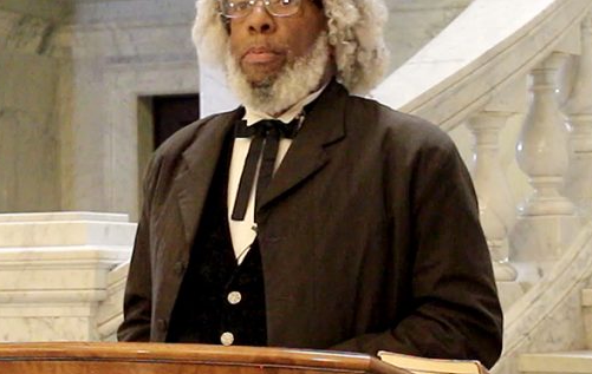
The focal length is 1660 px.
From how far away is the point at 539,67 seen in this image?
4.78 metres

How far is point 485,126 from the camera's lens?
4470mm

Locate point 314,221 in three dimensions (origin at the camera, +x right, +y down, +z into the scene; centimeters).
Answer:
(3, 5, 227)

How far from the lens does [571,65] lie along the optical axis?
510cm

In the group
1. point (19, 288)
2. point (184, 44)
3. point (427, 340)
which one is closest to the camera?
point (427, 340)

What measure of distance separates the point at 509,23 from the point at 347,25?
7.37ft

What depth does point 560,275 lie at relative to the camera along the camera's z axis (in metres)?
4.80

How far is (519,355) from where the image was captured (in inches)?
181

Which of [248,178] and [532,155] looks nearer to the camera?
[248,178]

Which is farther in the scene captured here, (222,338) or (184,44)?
(184,44)

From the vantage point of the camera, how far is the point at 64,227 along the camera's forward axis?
375 centimetres

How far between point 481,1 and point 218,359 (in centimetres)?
326

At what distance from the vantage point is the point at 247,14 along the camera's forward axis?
2.34m

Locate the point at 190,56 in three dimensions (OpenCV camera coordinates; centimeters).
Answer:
(-76, -94, 1191)

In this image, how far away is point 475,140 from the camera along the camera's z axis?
449 cm

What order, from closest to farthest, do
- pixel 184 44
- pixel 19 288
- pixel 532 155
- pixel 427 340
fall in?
pixel 427 340 < pixel 19 288 < pixel 532 155 < pixel 184 44

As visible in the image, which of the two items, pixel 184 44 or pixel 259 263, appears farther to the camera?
pixel 184 44

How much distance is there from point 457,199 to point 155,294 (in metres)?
0.45

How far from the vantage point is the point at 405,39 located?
10510mm

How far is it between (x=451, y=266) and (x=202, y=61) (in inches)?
23.3

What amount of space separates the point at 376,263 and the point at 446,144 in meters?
0.20

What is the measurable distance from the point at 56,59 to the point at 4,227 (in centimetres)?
865

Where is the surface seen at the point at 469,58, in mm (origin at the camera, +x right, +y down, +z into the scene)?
(452, -335, 4324)
